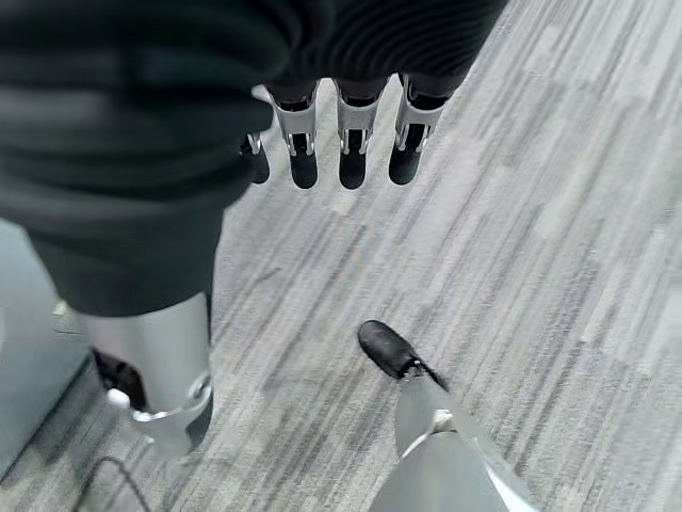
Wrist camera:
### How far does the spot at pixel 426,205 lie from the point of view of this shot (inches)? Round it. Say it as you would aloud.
Twenty-five inches

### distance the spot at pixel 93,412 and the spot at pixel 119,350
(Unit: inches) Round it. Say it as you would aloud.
Twenty-nine inches

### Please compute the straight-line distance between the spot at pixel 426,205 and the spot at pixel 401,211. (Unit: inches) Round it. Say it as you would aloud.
Two inches

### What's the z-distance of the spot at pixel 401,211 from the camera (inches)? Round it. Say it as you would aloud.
Twenty-six inches

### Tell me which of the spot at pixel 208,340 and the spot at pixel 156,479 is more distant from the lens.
The spot at pixel 156,479

